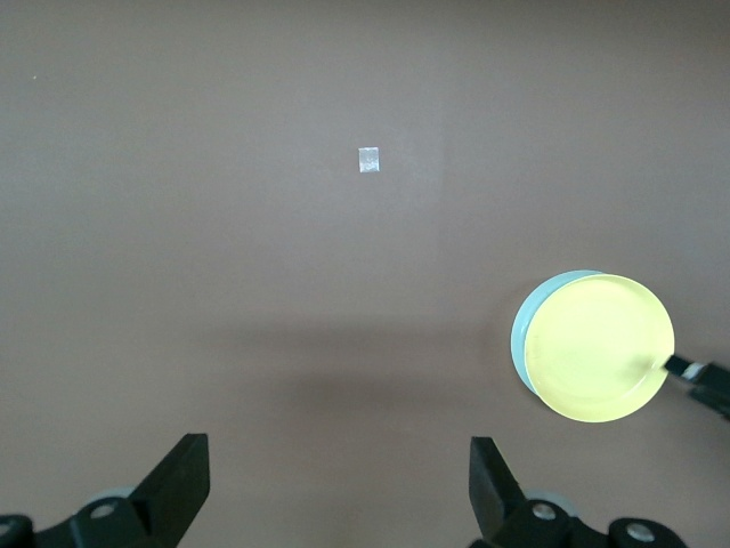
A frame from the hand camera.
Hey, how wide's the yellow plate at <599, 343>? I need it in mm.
My estimate is 179 mm.

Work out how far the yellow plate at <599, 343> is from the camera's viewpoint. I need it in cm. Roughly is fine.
It's about 55 cm away.

